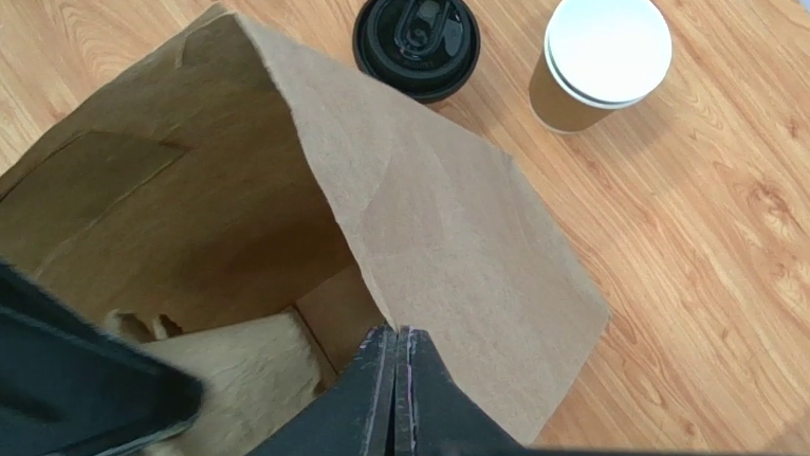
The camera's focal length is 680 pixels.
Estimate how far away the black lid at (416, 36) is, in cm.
47.3
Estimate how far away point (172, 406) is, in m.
0.16
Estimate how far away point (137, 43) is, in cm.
55.1
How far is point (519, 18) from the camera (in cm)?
58.7
